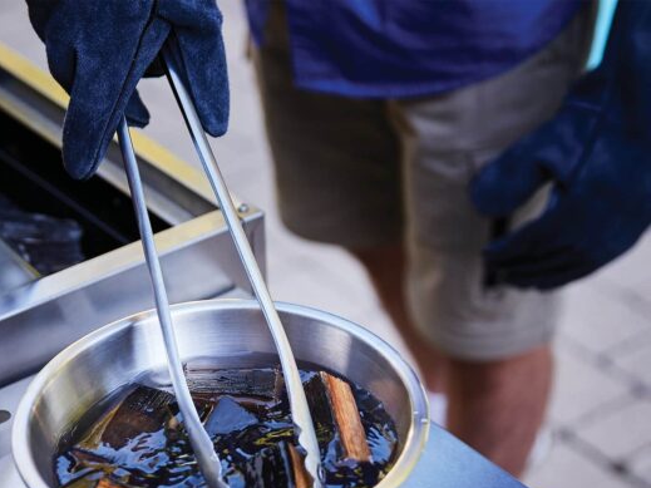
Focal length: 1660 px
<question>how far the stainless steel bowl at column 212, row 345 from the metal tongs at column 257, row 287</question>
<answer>0.09 m</answer>
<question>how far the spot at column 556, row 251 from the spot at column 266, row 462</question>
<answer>0.64 m</answer>
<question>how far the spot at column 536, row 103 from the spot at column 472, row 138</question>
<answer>0.07 m</answer>
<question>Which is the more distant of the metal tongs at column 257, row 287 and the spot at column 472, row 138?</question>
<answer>the spot at column 472, row 138</answer>
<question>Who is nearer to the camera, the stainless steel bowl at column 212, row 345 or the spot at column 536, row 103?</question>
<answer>the stainless steel bowl at column 212, row 345</answer>
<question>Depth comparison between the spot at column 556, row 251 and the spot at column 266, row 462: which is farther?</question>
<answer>the spot at column 556, row 251</answer>
